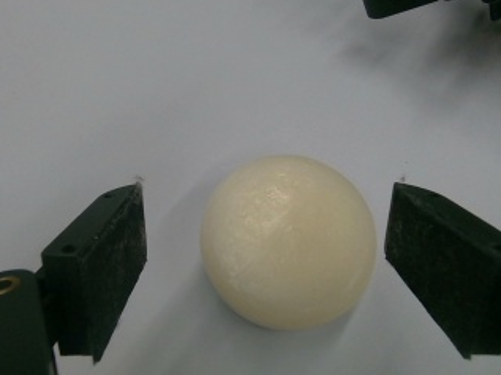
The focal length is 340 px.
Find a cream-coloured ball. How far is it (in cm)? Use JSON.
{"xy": [290, 239], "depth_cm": 12.1}
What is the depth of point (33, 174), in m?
0.173
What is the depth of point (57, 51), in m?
0.218
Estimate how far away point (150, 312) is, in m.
0.142
